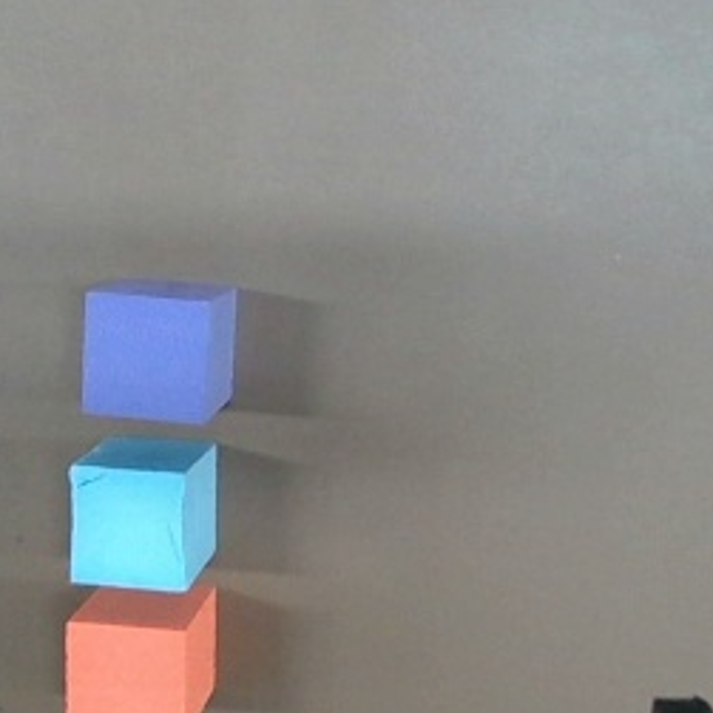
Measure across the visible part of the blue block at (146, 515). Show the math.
Real size ≈ 7.6 cm
Edges: (69, 515), (217, 515)
Size in pixels = 217 − 69 = 148 px
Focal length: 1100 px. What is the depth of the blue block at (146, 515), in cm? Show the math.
Distance = focal length × real size ÷ size in pixels = 1100 × 7.6 ÷ 148 = 56.5 cm
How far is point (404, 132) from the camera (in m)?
0.55
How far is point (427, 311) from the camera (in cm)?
56.2
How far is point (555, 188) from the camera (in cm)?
54.6
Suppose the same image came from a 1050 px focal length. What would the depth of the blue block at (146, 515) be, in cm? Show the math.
Distance = focal length × real size ÷ size in pixels = 1050 × 7.6 ÷ 148 = 53.9 cm
